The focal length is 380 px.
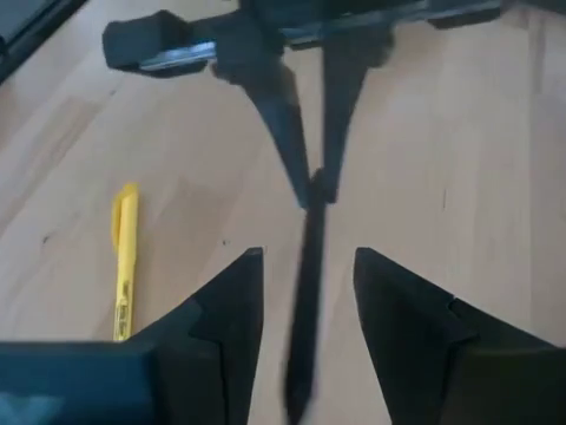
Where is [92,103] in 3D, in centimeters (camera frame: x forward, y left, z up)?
(32.3, 16.4, 9.4)

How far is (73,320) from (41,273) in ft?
0.133

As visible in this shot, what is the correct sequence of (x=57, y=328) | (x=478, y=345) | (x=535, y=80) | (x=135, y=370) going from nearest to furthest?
(x=135, y=370) → (x=478, y=345) → (x=57, y=328) → (x=535, y=80)

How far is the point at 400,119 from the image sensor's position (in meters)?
0.363

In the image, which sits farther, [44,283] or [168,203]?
[168,203]

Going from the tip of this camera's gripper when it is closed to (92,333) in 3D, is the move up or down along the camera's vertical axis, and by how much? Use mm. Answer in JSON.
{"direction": "down", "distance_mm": 57}

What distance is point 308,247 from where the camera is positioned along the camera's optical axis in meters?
0.285

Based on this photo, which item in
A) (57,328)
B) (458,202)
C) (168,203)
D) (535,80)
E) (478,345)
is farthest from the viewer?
(535,80)

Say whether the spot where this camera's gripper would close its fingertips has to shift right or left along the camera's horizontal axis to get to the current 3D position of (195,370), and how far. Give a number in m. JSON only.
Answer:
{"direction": "left", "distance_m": 0.019}

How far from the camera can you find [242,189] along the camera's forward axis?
30.1cm

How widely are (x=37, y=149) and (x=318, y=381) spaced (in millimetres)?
271

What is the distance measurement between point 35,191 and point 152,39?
17.5 cm

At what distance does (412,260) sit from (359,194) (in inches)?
2.62

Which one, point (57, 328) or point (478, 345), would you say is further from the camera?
point (57, 328)

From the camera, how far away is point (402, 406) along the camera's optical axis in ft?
0.261

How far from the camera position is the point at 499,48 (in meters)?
0.441

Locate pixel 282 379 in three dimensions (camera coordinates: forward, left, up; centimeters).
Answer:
(23.8, 0.1, -10.4)

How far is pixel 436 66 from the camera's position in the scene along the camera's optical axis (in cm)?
41.1

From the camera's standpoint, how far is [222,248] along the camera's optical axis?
0.901ft

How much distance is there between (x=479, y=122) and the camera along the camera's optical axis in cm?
37.7

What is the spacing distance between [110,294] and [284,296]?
116 mm

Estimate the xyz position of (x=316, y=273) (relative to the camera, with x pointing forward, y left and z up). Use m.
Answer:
(0.276, -0.024, -0.044)

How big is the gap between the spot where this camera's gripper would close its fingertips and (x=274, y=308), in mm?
157

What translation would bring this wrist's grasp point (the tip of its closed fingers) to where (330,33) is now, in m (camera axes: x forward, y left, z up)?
(0.061, -0.013, 0.098)

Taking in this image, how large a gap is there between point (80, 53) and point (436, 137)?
1.120 ft

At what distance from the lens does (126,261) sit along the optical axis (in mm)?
251

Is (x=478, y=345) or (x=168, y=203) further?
(x=168, y=203)
